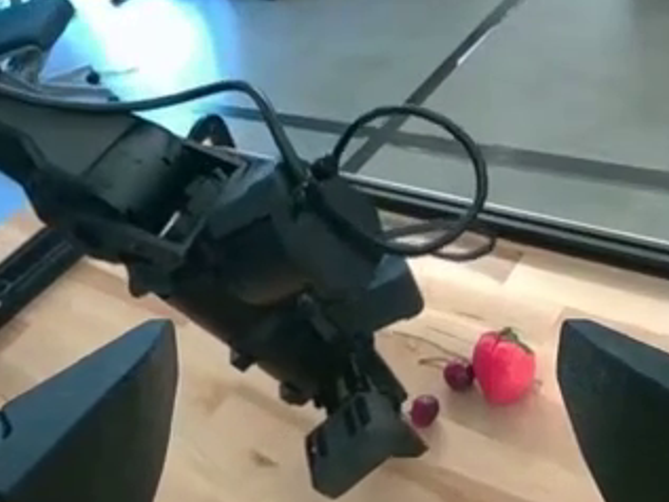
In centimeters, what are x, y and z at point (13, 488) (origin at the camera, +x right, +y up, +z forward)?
(-2.7, -2.0, 5.8)

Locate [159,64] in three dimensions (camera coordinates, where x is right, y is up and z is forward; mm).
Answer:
(-910, 969, 3521)

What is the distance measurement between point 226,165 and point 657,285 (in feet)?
1.17

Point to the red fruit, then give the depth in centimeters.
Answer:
(499, 368), 48.2 centimeters

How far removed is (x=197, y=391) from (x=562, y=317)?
0.30 m

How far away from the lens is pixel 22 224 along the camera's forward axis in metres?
0.87

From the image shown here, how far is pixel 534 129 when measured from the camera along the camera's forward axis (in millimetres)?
2298

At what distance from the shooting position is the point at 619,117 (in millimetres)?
2244

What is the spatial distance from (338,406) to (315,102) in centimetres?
251.3

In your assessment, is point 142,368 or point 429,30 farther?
point 429,30

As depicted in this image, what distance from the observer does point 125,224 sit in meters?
0.35

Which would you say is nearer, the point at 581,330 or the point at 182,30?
the point at 581,330

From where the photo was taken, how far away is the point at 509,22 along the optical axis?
2.92 metres

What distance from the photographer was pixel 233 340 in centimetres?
39.9

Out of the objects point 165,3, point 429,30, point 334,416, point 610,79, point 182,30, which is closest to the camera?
point 334,416

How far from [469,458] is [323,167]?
24.4 cm

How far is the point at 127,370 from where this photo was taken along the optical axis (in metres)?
0.08

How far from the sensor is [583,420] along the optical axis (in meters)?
0.10
